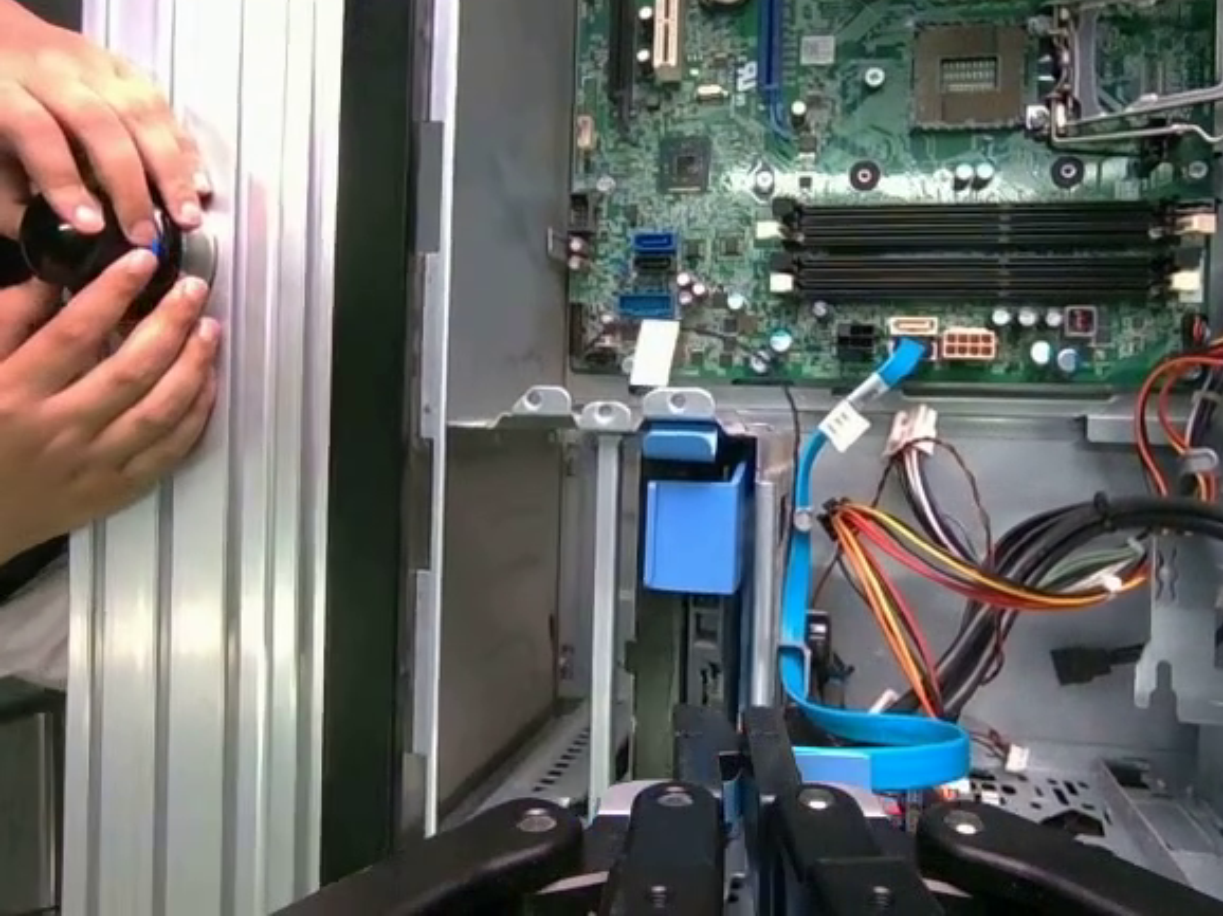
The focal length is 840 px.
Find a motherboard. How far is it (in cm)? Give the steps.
Pixel: (872, 123)
Endpoints: (574, 145), (1217, 145)
Size in the image = 1217 - 574 = 643 px
Real size ≈ 24.4 cm
Depth = focal length · real size / size in the image = 840 · 24.4 / 643 = 31.9 cm
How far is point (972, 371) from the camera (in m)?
0.319
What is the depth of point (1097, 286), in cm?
30.6
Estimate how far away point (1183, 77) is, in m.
0.304
